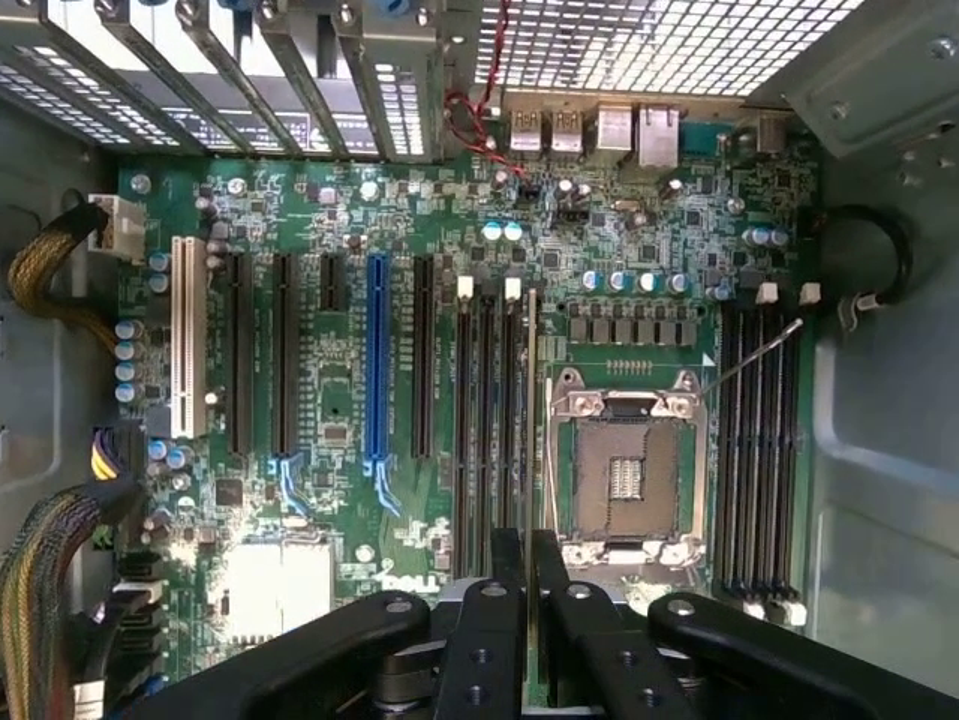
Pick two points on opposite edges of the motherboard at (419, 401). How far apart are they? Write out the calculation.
Real size ≈ 31.5 cm
Opposite edges: (132, 419), (811, 377)
Size in the image = √((811 − 132)² + (419 − 377)²) = 680 px
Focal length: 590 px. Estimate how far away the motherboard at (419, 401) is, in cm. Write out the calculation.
Depth = focal length × real size ÷ size in the image = 590 × 31.5 ÷ 680 = 27.3 cm
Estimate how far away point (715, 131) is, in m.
0.26
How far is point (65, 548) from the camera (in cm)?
18.6
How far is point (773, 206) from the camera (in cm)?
27.7
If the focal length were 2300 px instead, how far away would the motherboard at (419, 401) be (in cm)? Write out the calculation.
Depth = focal length × real size ÷ size in the image = 2300 × 31.5 ÷ 680 = 106.5 cm
